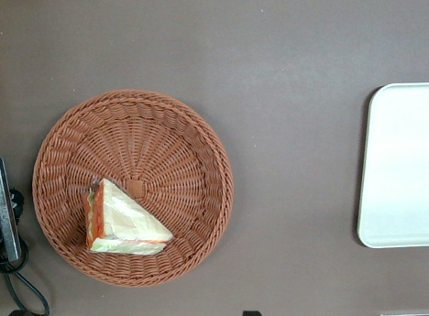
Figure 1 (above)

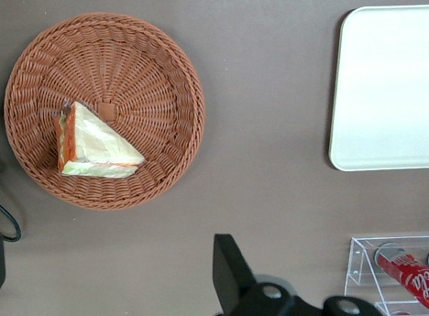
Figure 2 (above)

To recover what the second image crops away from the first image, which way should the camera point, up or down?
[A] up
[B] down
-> A
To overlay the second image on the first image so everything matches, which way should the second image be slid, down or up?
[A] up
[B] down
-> B
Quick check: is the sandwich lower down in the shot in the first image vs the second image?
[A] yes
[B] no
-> A
